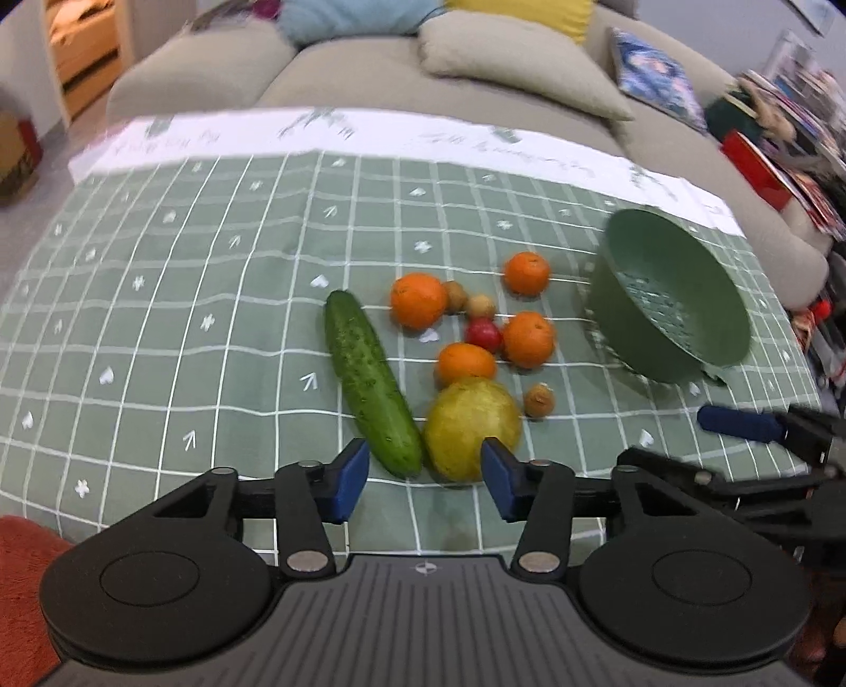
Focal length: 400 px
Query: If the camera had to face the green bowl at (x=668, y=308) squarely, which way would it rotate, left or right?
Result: Right
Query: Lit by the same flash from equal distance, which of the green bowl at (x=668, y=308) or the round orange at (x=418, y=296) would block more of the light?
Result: The green bowl
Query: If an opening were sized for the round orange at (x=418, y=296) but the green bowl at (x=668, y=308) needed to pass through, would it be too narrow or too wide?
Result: Too narrow
